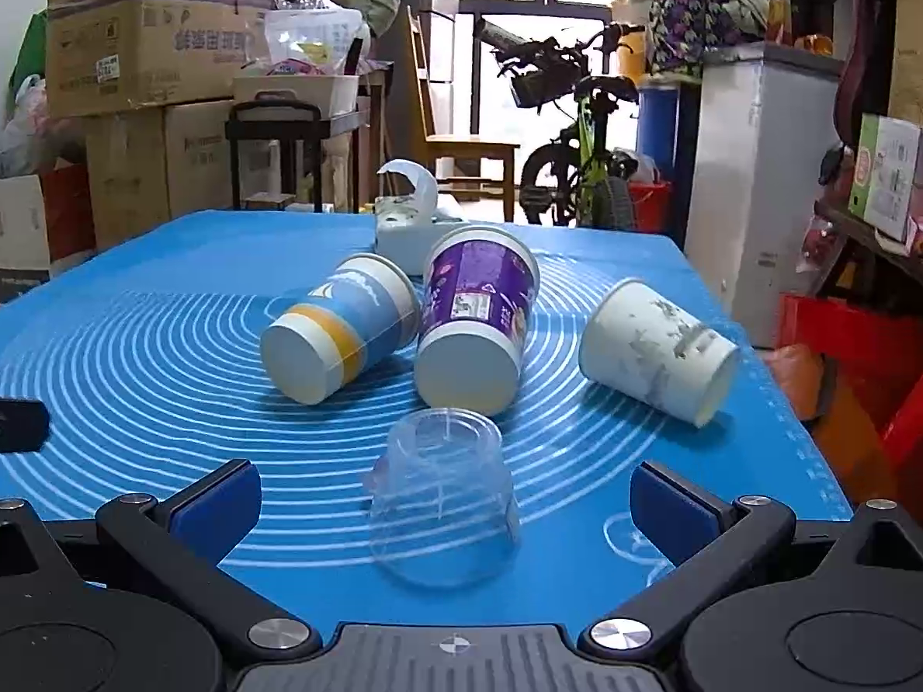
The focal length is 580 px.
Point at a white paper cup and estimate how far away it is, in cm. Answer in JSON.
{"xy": [643, 345], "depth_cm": 30.1}
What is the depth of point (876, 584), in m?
0.054
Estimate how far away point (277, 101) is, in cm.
91.6
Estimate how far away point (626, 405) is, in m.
0.324
